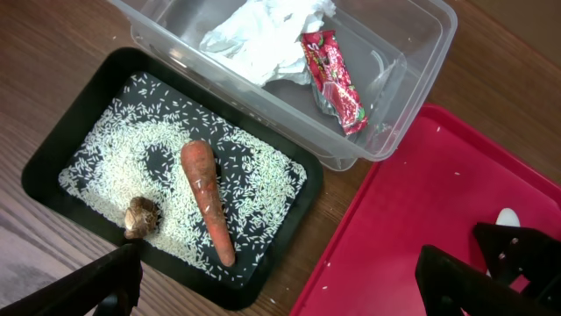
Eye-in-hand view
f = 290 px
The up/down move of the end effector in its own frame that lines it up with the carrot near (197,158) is 6.2 cm down.
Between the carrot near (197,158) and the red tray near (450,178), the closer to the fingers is the carrot.
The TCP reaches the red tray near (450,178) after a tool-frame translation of 22.7 cm right, 11.7 cm down and 25.7 cm forward.
